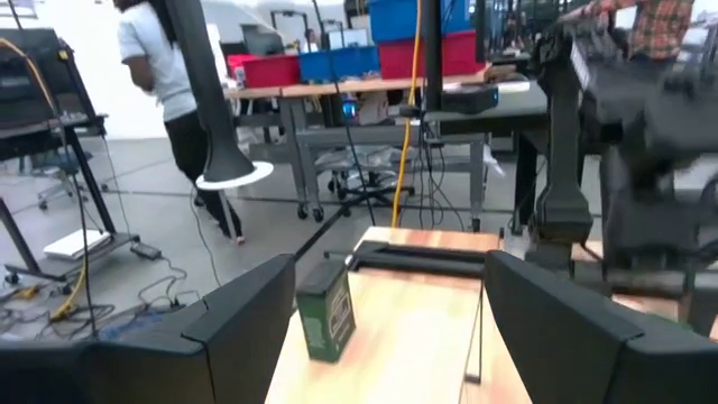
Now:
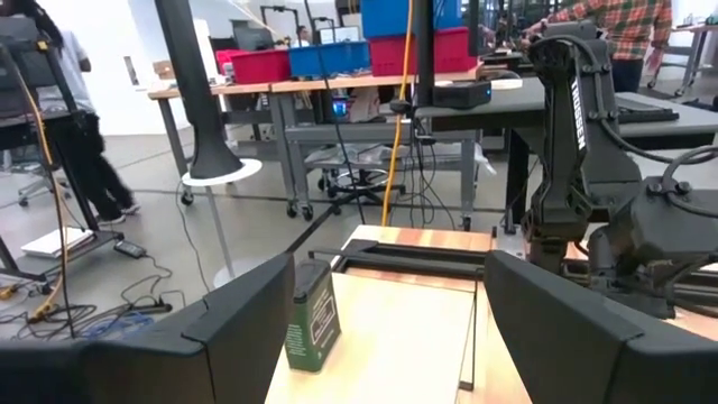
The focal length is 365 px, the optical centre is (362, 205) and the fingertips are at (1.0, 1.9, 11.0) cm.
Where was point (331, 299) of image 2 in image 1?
[347, 296]
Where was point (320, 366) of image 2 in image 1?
[337, 357]
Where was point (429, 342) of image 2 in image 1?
[437, 337]
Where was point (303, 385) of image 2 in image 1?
[322, 375]
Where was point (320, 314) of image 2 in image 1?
[337, 310]
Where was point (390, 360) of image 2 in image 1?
[402, 353]
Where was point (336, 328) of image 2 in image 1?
[351, 323]
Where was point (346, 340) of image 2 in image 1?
[360, 334]
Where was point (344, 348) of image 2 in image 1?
[360, 342]
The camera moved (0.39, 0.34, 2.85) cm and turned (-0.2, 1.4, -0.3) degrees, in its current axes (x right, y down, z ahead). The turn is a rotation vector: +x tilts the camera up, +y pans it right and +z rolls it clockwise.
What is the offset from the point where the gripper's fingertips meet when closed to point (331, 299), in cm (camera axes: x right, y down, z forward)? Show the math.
In image 1: (347, 296)
Lens distortion: small
Without the rotation = (347, 296) rotated by (0.2, -1.4, 0.3) degrees = (338, 295)
Shift in x = 338 − 331 = 7 px, too small to triangulate
Depth by eye ≈ 33.4 cm
Right of the camera = (x − centre x) × depth ÷ focal length = (331 − 362) × 33.4 ÷ 365 = -2.8 cm
Down from the camera = (y − centre y) × depth ÷ focal length = (299 − 205) × 33.4 ÷ 365 = 8.6 cm
From the fingertips = (right, down, depth) − fingertips = (-2.8, 8.6, 33.4) − (1.0, 1.9, 11.0) = (-3.8, 6.7, 22.4) cm
Would closing now pinch that exact spot? no
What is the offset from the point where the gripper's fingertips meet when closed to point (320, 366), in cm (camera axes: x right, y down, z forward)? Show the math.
In image 1: (337, 357)
Lens distortion: small
Without the rotation = (337, 357) rotated by (0.2, -1.4, 0.3) degrees = (327, 356)
Shift in y = 356 − 366 = -10 px
Pixels from centre = 356 − 205 = 151 px
Depth = (focal length × move down − pixels from centre × move ahead) ÷ shift = (365 × 0.34 − 151 × 2.85) ÷ (-10) = (124.1 − 430.35) ÷ (-10) = -306.25 ÷ (-10) = 30.6 cm
Right of the camera = (x − centre x) × depth ÷ focal length = (320 − 362) × 30.6 ÷ 365 = -3.5 cm
Down from the camera = (y − centre y) × depth ÷ focal length = (366 − 205) × 30.6 ÷ 365 = 13.5 cm
From the fingertips = (right, down, depth) − fingertips = (-3.5, 13.5, 30.6) − (1.0, 1.9, 11.0) = (-4.5, 11.6, 19.6) cm
Would closing now pinch that exact spot? no
